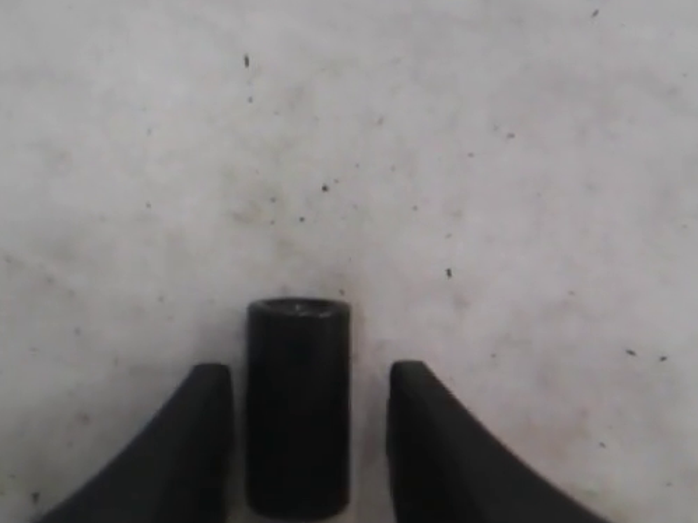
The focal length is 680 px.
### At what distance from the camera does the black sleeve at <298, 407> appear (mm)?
About 112 mm

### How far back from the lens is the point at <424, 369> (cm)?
About 11.4 cm

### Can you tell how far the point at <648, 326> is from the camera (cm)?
About 14.6 cm

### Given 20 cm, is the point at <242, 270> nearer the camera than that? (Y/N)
Y

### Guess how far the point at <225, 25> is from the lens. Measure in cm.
About 12.1 cm

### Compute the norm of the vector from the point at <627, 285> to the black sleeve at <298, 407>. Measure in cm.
About 7.5 cm

